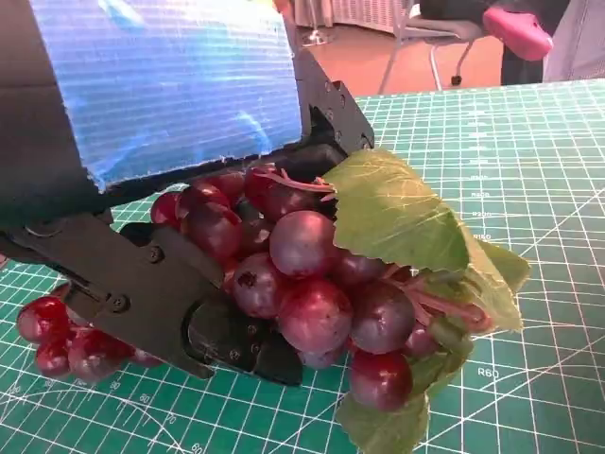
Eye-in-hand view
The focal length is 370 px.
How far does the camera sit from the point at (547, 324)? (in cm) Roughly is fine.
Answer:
13 centimeters
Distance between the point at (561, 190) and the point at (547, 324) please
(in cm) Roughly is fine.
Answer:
8 centimeters
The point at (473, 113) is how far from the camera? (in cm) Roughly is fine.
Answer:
25 centimeters
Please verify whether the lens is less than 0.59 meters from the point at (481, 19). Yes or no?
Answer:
no
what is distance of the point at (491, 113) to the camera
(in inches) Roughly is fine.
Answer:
10 inches
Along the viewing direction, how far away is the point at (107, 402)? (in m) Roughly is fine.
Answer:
0.14 meters
